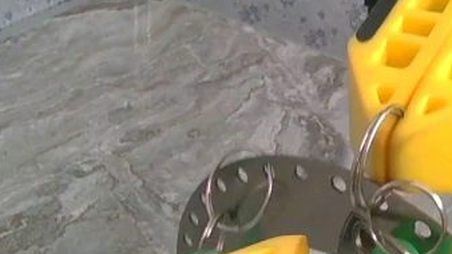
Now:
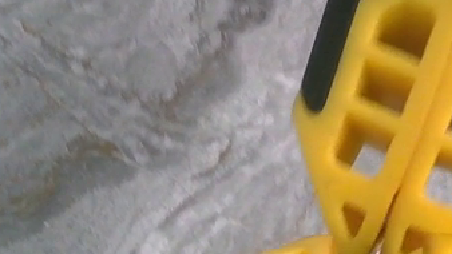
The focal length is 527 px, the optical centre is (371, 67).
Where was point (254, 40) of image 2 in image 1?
hidden
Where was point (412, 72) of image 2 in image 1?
moved
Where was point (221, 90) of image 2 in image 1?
hidden
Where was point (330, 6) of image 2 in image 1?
moved
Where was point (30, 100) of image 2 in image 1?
[124, 236]
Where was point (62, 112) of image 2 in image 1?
[148, 250]
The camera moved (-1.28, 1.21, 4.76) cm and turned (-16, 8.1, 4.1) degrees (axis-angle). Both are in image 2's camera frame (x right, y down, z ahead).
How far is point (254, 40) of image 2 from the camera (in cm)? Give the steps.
Match in image 1: hidden, so can't triangulate
Depth by eye ~ 46.5 cm
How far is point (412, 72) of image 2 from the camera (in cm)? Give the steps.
Match in image 1: it moved, so can't triangulate
Depth by eye ~ 9.8 cm
